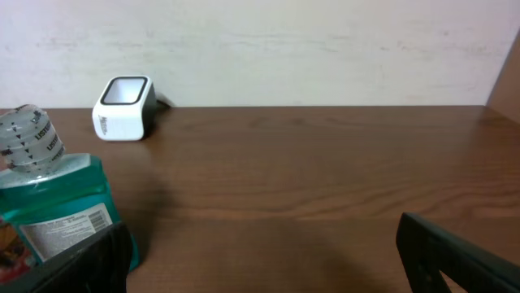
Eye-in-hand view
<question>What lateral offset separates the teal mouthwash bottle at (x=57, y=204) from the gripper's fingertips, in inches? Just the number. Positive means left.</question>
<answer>+5.7</answer>
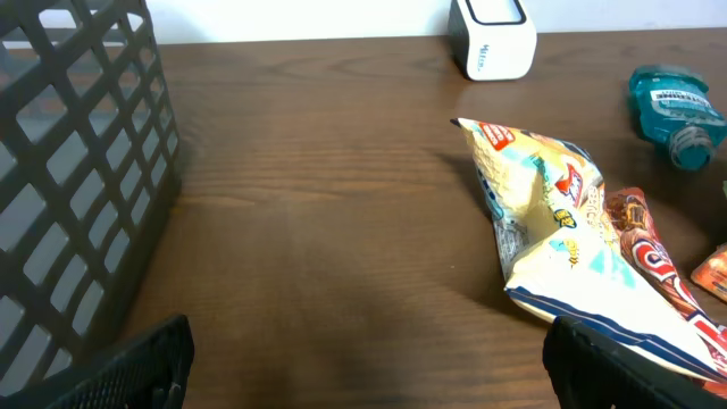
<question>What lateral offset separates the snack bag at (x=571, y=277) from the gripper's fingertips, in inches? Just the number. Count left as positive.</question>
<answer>-4.1</answer>
